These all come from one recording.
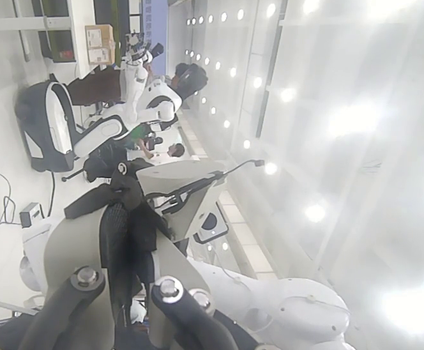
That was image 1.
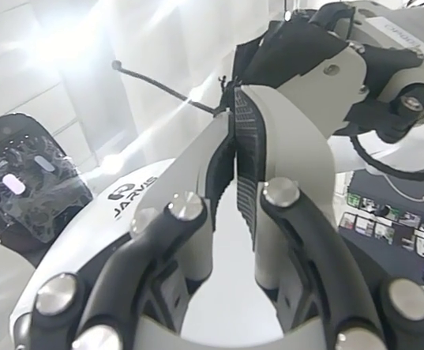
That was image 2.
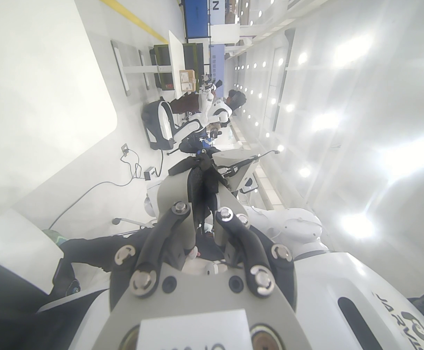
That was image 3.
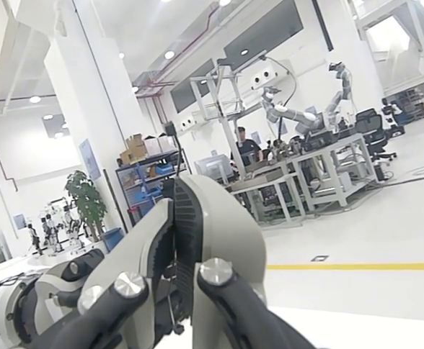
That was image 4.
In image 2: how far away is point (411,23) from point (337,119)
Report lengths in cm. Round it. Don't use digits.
eight centimetres

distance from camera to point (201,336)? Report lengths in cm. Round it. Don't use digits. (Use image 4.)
nine centimetres

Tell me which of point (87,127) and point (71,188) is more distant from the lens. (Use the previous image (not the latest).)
point (71,188)

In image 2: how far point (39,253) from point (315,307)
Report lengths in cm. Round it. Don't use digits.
fifty-eight centimetres

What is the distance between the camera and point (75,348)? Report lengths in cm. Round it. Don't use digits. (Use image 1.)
seven centimetres

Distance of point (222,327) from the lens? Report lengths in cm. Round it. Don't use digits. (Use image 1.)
eight centimetres

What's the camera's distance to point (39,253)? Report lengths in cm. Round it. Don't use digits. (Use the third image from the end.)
fifty-eight centimetres

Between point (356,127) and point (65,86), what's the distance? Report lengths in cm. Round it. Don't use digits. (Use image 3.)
four hundred seventeen centimetres

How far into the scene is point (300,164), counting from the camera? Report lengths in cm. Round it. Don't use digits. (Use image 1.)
five hundred ten centimetres

